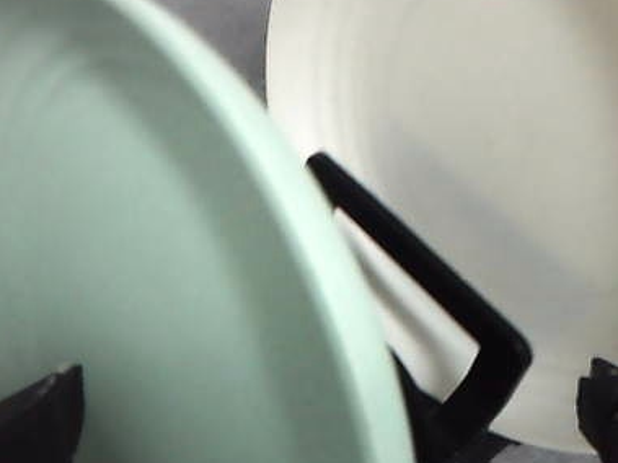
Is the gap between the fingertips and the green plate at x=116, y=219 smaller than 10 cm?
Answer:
yes
